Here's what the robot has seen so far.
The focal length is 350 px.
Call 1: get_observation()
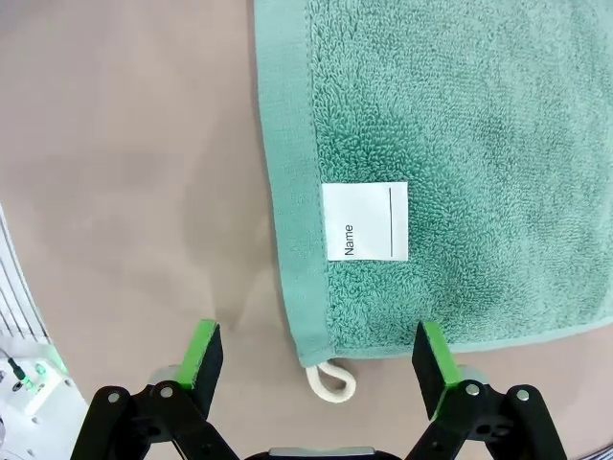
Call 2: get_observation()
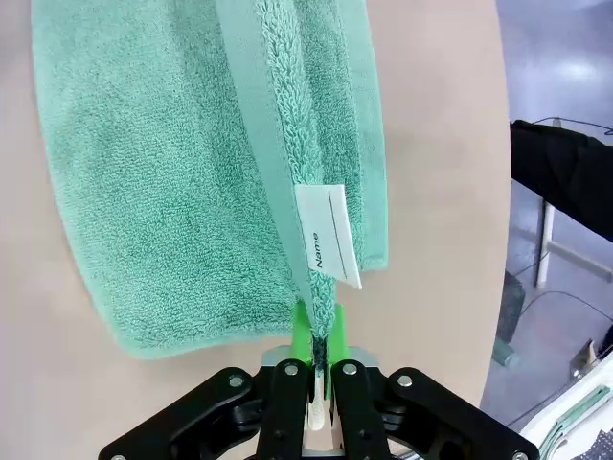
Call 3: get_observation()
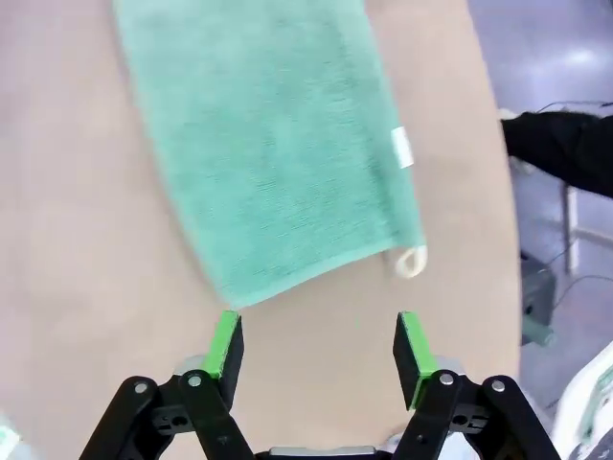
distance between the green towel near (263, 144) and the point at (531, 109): 155.1 cm
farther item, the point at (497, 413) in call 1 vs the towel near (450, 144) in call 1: the towel near (450, 144) in call 1
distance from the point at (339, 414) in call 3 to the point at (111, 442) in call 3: 27.6 cm
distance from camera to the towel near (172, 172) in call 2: 16.5 cm
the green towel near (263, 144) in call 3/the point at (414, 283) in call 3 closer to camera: the green towel near (263, 144) in call 3
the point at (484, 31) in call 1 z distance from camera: 9.9 cm
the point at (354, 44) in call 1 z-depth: 10.4 cm
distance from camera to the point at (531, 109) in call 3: 126.7 cm
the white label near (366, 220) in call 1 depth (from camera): 13.0 cm
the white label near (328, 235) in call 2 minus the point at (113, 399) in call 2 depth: -7.0 cm
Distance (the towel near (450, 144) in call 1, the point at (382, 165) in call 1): 2.7 cm
